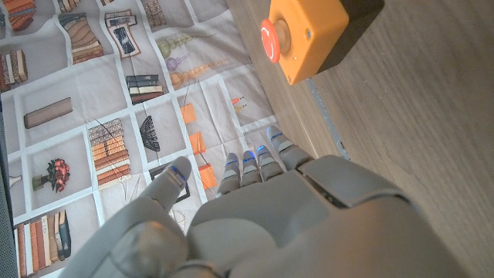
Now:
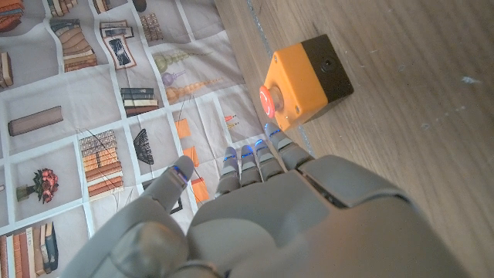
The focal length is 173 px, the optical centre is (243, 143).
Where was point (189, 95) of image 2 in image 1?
[194, 79]
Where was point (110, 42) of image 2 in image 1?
[115, 31]
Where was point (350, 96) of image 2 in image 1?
[379, 15]
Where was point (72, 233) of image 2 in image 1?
[84, 221]
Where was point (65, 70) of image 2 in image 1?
[74, 62]
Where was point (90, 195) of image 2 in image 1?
[99, 184]
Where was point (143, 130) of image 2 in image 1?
[149, 117]
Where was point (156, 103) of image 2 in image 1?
[161, 89]
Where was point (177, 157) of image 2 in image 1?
[183, 143]
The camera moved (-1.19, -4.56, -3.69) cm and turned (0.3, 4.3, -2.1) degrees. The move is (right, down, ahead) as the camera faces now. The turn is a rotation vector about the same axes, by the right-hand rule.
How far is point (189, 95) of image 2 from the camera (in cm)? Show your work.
Match in image 1: (194, 79)
Lens distortion: small, but non-square pixels can throw off triangulation
Depth ≈ 59.2 cm
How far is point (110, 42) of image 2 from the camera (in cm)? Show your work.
Match in image 1: (115, 31)
Lens distortion: small, but non-square pixels can throw off triangulation
Depth ≈ 61.0 cm
